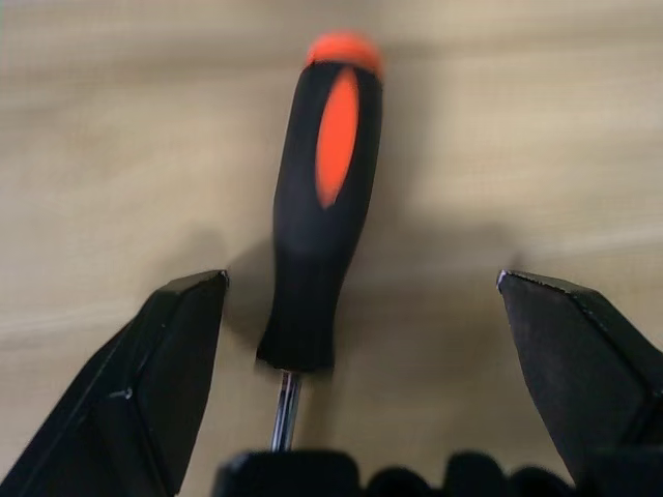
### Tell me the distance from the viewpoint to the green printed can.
I don't see a green printed can.

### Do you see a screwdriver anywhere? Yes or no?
Yes

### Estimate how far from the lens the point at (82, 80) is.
The distance between the lens and the point at (82, 80) is 0.117 meters.

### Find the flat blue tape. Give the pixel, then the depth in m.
I can't see the flat blue tape here.

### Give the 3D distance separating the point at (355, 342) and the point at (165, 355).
The estimated distance from the point at (165, 355) to the point at (355, 342) is 0.051 meters.

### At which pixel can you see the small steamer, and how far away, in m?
No small steamer in view, so I can't say.

